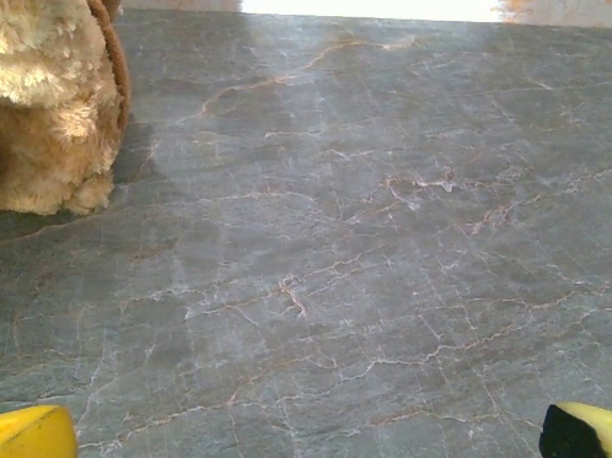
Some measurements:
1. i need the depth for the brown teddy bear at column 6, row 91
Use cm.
approx. 16.7 centimetres
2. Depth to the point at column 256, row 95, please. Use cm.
approx. 33.0 centimetres
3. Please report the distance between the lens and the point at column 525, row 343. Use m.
approx. 0.193 metres
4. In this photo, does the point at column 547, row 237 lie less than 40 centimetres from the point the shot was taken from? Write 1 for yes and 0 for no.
1
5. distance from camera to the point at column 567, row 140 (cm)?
approx. 29.2 centimetres
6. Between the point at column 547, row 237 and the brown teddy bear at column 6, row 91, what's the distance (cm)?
approx. 23.7 centimetres
